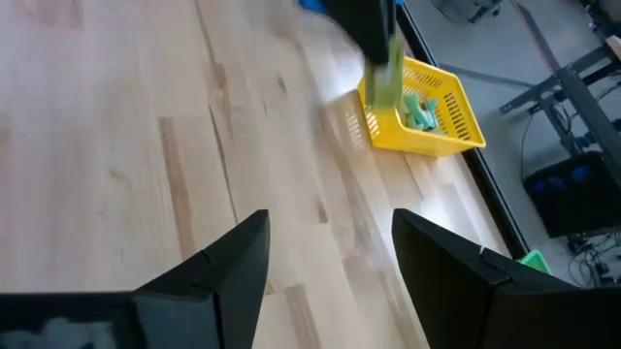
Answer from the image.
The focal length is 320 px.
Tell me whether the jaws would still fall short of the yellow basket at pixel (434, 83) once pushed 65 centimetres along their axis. Nope.
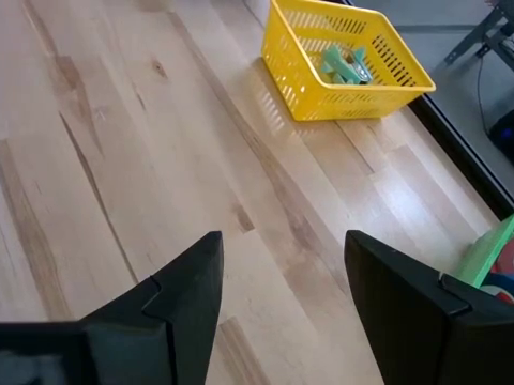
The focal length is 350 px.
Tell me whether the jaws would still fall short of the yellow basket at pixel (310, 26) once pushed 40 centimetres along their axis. Nope.
